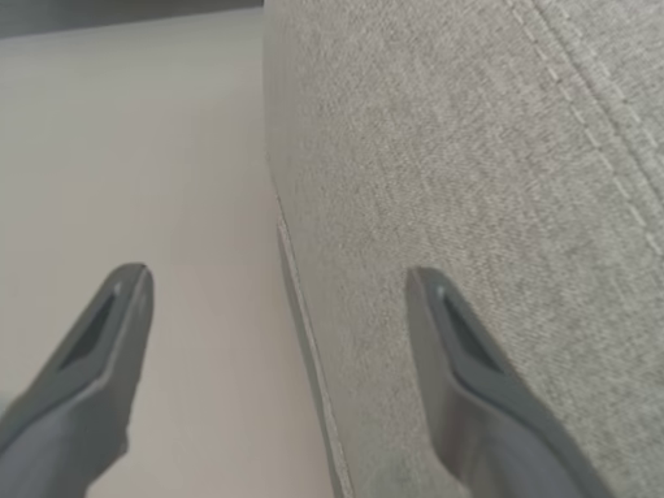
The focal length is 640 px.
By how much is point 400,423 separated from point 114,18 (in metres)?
0.578

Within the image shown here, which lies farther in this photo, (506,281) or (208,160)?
(208,160)

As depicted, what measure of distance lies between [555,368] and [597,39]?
0.236 feet

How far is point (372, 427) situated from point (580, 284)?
101mm

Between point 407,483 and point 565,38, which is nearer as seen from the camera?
point 565,38

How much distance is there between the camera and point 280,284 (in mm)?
478

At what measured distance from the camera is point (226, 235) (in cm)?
49.7

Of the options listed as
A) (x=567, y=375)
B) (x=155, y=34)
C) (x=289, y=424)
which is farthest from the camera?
(x=155, y=34)

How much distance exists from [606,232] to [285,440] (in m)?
0.325

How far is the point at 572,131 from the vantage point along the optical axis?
0.466ft

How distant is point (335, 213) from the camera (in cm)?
22.2

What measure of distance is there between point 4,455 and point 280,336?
38.9 cm

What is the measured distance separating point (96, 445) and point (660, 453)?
9.7cm

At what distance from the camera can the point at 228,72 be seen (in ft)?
1.948

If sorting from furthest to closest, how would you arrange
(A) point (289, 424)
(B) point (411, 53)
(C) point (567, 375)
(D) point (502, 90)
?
(A) point (289, 424) > (B) point (411, 53) > (D) point (502, 90) > (C) point (567, 375)

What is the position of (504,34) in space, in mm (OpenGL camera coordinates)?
(42, 52, -159)

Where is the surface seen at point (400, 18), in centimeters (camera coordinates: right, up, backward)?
(2.0, 6.7, -18.7)

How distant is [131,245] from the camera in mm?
487

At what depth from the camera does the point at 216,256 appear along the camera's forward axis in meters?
0.486

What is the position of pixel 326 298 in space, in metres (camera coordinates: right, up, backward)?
(-0.002, -0.019, -0.245)

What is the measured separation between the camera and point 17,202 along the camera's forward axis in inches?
19.75

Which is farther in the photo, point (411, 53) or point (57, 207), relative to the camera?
point (57, 207)

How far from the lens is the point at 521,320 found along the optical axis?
0.468 feet
